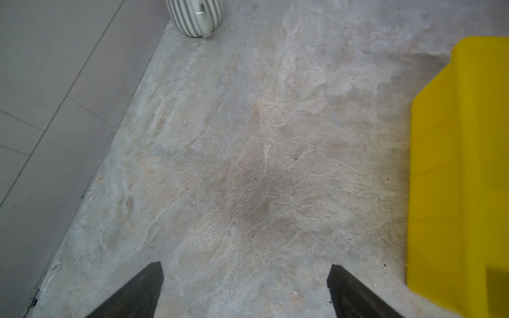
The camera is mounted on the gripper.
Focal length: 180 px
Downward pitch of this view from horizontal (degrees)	69
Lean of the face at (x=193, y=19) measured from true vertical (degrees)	10
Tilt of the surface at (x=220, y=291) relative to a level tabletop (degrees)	0
